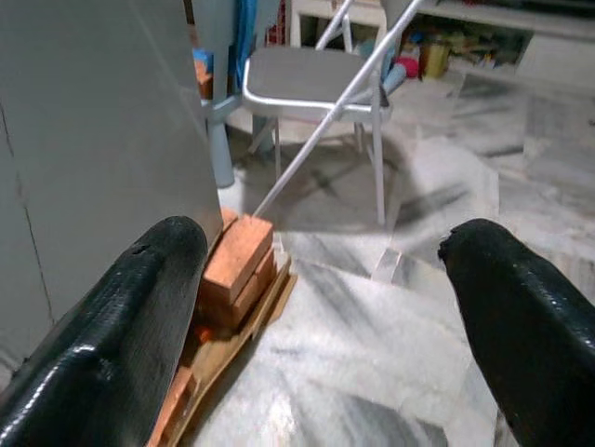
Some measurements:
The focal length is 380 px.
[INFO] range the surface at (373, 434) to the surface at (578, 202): 1045 mm
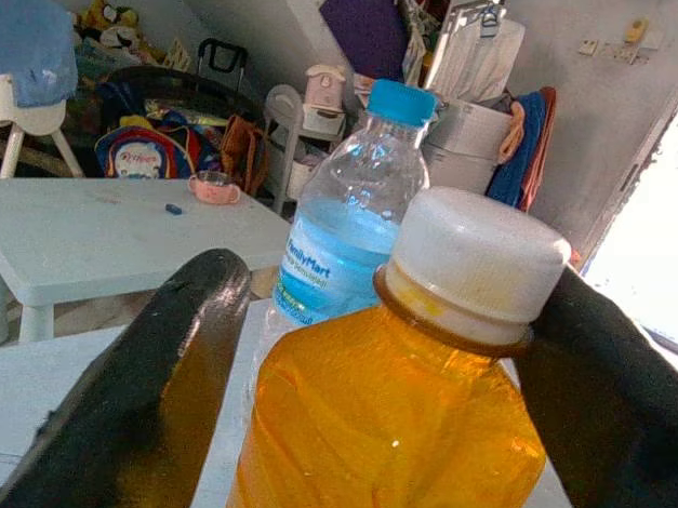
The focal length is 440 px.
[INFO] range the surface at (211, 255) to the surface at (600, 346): 73 mm
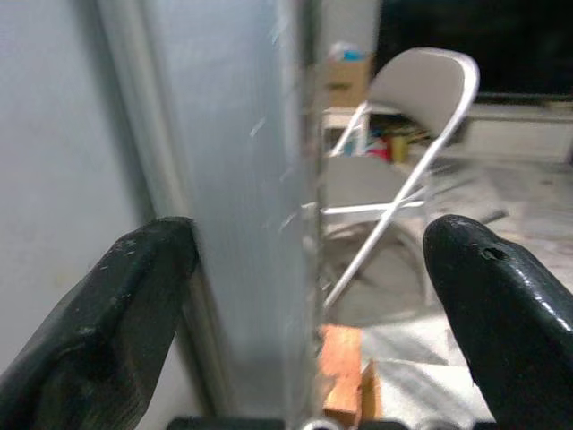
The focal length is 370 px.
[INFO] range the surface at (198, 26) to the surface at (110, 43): 26 mm
